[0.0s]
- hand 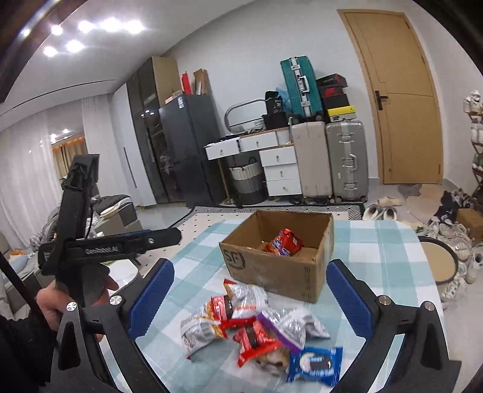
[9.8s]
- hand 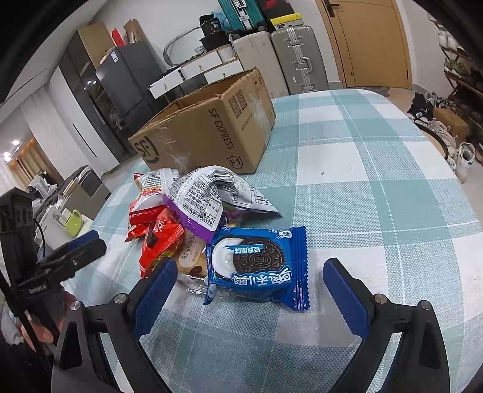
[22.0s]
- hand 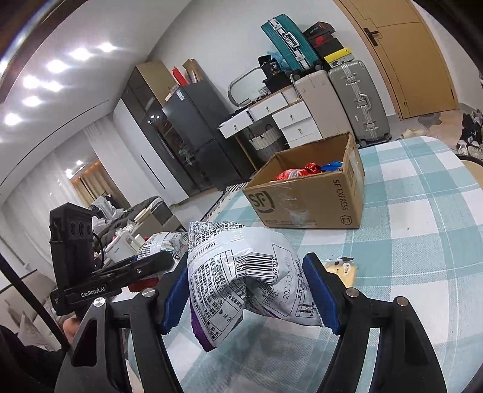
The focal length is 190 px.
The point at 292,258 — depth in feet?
Approx. 0.3 feet
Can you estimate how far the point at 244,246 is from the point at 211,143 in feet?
Approx. 7.3 feet
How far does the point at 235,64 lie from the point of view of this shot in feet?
Approx. 5.8 feet
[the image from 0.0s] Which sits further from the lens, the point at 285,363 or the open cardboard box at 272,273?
The open cardboard box at 272,273
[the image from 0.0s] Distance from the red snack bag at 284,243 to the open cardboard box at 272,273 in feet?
Approx. 0.3 feet
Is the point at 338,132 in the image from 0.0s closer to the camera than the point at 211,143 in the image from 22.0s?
Yes
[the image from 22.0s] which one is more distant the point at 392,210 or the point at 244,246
The point at 392,210
